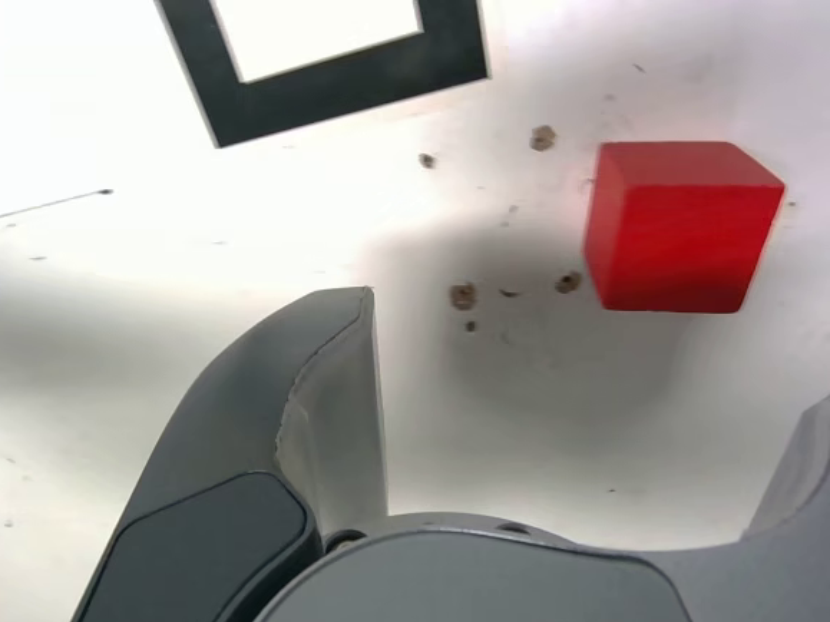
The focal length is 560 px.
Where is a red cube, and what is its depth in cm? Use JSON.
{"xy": [681, 214], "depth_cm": 14.9}
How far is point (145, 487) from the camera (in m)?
0.07
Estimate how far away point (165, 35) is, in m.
0.18
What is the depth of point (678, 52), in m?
0.16
